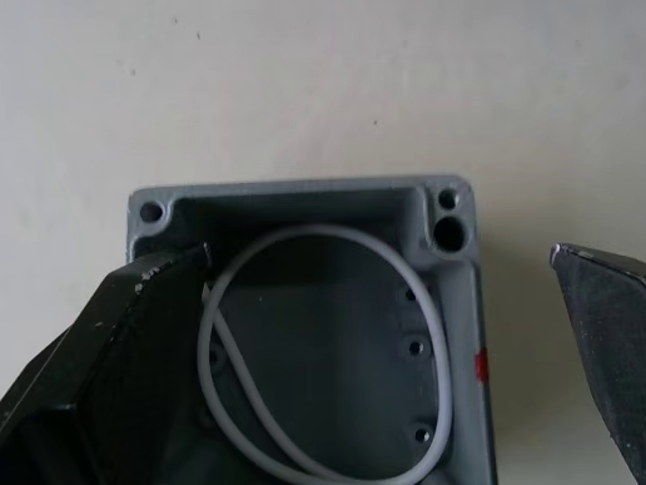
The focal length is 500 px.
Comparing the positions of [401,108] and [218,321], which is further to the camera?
[401,108]

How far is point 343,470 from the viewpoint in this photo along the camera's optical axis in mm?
117

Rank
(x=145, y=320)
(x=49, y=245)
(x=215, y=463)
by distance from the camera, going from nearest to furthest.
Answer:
(x=145, y=320) → (x=215, y=463) → (x=49, y=245)

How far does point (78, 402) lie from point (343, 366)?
0.230 ft

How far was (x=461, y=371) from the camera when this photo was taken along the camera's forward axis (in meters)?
0.10

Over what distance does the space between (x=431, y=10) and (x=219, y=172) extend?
0.270 feet

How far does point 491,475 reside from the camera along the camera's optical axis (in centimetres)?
8.8

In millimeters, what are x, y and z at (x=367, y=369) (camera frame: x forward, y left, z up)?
(119, -11, -30)

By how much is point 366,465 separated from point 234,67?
0.12 meters

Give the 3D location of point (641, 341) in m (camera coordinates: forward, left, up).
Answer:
(0.072, -0.048, -0.015)

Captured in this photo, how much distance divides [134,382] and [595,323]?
7.5 centimetres

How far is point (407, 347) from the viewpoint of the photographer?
117 mm

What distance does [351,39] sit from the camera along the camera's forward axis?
149 mm

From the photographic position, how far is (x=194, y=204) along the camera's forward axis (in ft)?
0.32

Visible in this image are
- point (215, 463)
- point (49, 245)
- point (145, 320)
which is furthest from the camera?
point (49, 245)

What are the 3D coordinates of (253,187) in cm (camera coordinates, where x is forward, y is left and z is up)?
(9.3, 1.3, 1.0)

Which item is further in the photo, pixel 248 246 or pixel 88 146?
pixel 88 146

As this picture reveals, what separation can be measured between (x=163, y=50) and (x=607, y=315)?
13.8 cm

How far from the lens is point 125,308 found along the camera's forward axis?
69 mm

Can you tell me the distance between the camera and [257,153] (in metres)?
0.14

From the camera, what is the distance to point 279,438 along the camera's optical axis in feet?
0.38

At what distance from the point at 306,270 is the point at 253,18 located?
0.277 ft

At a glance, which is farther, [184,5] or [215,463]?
[184,5]
